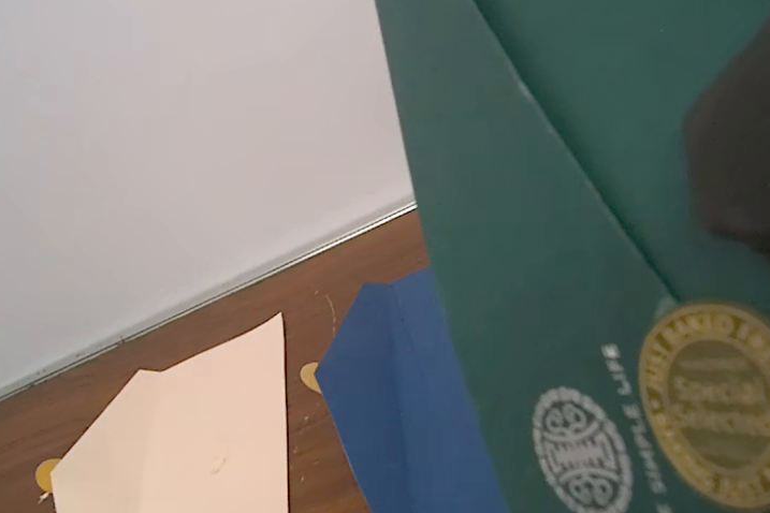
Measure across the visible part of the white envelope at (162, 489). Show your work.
Physical size ≈ 15.0 cm
Opposite edges: (56, 509), (286, 467)
Size in the image = √((286 - 56)² + (509 - 467)²) = 234 px
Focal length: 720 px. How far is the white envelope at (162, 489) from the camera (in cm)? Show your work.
Depth = focal length × physical size / size in the image = 720 × 15.0 / 234 = 46.2 cm
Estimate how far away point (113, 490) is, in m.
0.475
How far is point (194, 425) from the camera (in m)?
0.507
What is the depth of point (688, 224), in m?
0.091
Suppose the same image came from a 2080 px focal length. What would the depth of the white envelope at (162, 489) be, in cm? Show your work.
Depth = focal length × physical size / size in the image = 2080 × 15.0 / 234 = 133.3 cm
